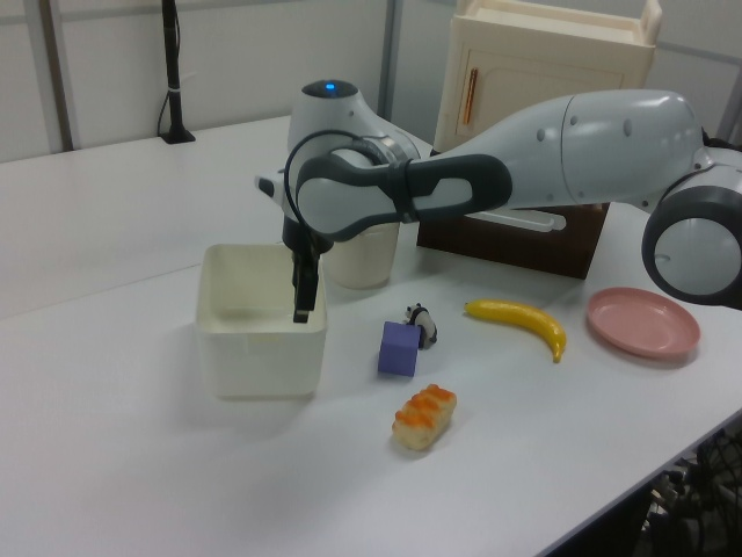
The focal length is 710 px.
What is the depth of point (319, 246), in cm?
96.8
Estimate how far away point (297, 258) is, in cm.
100.3
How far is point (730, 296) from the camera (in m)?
0.591
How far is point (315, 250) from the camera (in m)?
0.971
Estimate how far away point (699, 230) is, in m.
0.577
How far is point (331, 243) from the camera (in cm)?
98.1
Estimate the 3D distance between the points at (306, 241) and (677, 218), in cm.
50.4
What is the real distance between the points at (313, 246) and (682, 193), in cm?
49.5
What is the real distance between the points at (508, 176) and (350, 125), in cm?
23.5
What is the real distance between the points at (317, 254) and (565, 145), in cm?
41.1
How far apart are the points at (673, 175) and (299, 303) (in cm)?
52.3
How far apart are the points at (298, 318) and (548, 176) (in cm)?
46.0
